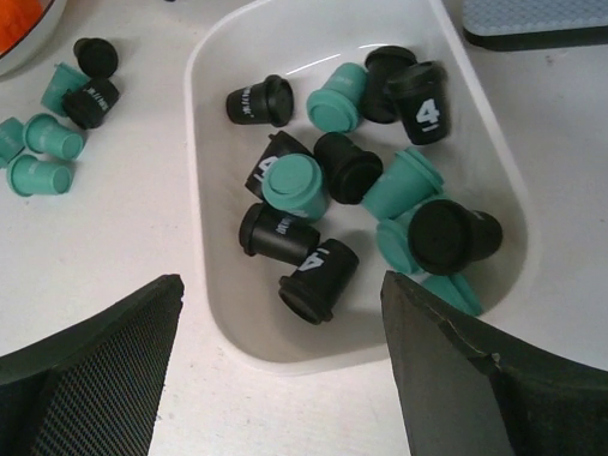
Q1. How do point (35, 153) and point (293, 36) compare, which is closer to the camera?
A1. point (293, 36)

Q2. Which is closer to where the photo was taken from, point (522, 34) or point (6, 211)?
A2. point (522, 34)

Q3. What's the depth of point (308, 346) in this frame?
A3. 27.2 cm

